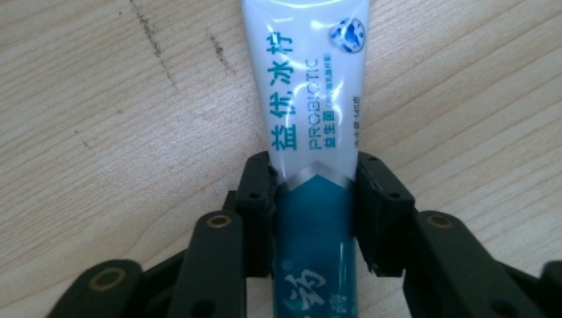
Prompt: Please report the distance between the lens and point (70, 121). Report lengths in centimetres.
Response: 11.1 cm.

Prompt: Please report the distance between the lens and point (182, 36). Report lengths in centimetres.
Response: 10.7 cm.

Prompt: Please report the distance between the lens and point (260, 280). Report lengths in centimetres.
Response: 10.2 cm.

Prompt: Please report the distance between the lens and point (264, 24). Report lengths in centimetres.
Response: 7.5 cm.

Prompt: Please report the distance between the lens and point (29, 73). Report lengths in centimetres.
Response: 10.9 cm.

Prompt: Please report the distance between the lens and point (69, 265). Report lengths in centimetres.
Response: 11.7 cm.

